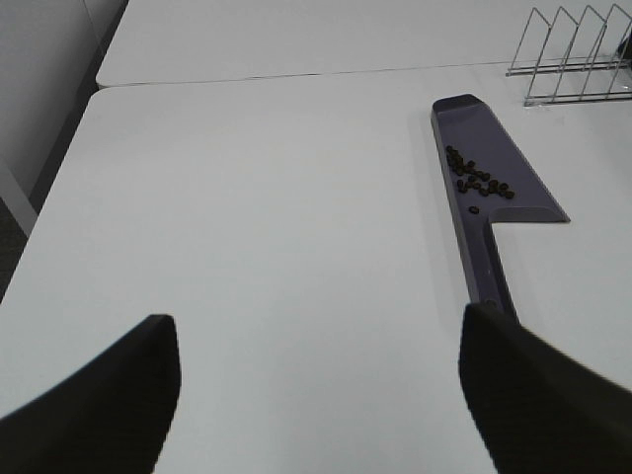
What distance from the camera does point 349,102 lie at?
21.78 inches

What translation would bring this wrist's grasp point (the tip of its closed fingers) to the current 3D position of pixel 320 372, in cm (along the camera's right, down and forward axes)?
(0.4, 7.8, 22.0)

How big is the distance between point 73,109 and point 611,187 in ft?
2.152

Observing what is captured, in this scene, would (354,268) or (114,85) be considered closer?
(354,268)

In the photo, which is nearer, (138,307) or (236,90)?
(138,307)

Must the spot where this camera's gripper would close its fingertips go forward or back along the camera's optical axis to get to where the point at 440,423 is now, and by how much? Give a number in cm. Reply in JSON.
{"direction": "forward", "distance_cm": 19.7}

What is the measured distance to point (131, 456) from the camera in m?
0.093

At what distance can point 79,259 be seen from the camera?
0.413 m

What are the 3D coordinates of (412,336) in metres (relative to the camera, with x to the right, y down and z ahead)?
(0.072, 0.088, 0.357)

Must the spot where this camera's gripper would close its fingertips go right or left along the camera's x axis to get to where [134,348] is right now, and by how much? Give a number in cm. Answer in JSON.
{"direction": "left", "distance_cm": 3.5}

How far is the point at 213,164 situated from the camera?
0.488m

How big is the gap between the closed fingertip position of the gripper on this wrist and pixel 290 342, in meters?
0.243

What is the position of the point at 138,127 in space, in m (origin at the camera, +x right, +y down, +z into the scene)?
(-0.189, -0.094, 0.529)

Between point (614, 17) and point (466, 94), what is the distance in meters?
0.328

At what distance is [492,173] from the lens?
465mm

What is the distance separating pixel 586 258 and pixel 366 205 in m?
0.184

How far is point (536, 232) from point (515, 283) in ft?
0.196

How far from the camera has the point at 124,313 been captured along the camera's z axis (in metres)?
0.377

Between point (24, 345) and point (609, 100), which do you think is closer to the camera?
point (24, 345)

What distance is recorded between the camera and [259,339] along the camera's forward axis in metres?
0.358

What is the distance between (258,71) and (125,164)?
21.3 cm

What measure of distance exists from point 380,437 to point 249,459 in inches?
3.27

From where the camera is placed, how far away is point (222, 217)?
0.439 m

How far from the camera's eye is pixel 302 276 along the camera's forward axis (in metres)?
0.394

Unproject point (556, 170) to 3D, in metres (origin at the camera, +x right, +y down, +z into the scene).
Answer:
(0.233, -0.043, 0.472)
